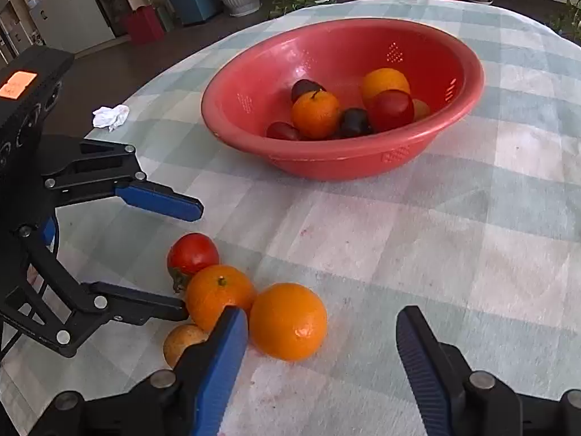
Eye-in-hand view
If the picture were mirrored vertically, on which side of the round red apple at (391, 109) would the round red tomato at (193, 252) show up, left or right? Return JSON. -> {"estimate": "left"}
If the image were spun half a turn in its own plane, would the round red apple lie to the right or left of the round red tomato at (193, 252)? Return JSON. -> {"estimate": "left"}
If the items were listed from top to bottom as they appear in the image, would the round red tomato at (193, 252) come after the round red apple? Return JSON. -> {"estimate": "yes"}
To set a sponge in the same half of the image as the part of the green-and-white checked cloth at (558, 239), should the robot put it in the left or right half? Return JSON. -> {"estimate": "right"}
